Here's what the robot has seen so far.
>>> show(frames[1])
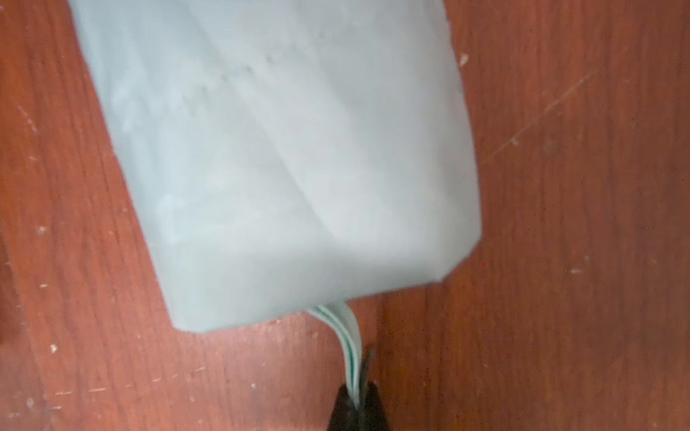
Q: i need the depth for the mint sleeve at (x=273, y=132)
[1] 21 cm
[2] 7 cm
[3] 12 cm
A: 2
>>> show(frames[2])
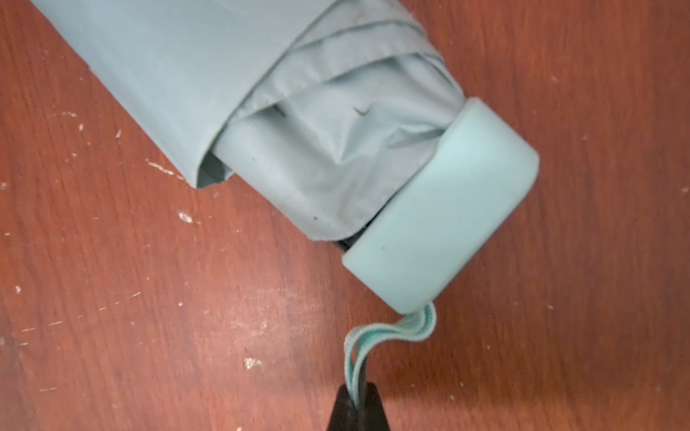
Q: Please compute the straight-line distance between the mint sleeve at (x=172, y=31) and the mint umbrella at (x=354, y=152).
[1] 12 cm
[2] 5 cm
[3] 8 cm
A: 2
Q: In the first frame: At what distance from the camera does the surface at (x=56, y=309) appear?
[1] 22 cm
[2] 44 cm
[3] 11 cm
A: 3
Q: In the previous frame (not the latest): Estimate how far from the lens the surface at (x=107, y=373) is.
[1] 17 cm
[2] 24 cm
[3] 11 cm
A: 3
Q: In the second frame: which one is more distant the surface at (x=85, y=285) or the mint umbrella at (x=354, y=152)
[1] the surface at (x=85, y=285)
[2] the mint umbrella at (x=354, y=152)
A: 1
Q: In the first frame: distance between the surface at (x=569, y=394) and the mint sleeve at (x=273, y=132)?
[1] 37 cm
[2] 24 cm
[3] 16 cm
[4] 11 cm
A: 4
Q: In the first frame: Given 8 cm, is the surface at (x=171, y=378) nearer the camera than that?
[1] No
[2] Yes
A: 1
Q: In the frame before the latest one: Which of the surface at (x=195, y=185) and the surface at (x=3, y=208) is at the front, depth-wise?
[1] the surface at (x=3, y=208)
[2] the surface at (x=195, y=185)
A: 2
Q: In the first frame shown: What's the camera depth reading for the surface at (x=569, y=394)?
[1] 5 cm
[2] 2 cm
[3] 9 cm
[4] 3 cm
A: 3
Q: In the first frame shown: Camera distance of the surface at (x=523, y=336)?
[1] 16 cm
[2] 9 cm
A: 2
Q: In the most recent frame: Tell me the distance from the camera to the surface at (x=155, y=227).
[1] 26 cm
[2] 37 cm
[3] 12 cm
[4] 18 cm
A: 3
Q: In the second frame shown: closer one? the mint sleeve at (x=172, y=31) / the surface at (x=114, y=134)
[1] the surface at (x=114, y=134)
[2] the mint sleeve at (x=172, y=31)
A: 2
